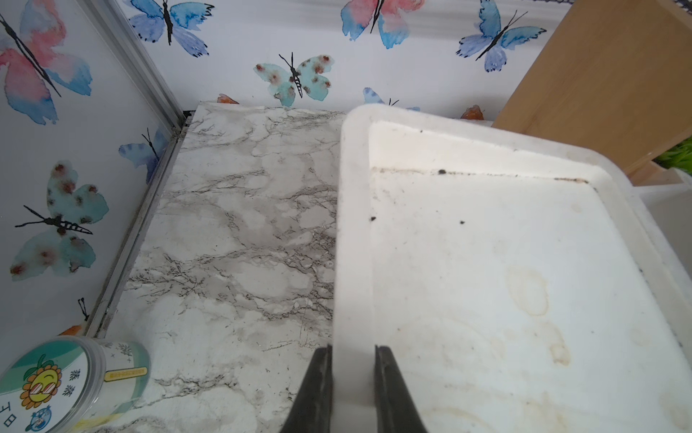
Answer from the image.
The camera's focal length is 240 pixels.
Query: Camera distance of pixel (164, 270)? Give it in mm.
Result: about 355 mm
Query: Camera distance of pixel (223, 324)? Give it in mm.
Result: about 329 mm
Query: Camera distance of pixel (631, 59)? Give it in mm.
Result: about 182 mm
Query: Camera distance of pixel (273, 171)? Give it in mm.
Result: about 448 mm
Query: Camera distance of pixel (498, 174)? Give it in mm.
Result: about 154 mm
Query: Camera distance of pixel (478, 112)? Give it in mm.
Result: about 541 mm
